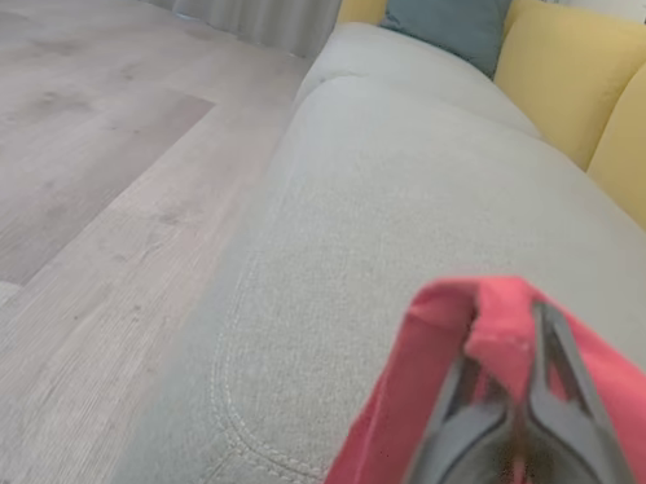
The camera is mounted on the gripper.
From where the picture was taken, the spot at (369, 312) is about 42.0 centimetres away.
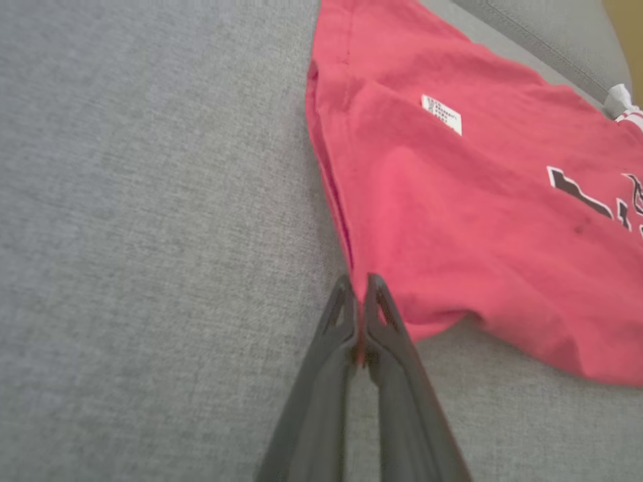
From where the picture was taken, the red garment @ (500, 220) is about 14.9 centimetres away.
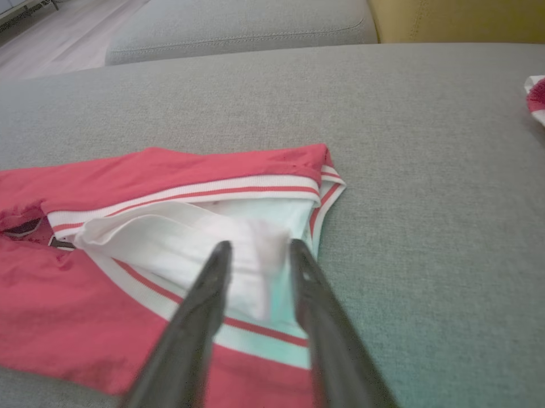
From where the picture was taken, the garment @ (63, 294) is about 15.0 centimetres away.
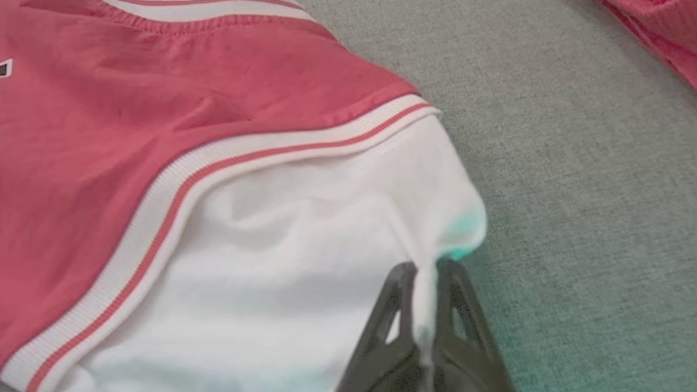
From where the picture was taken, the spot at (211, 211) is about 14.6 centimetres away.
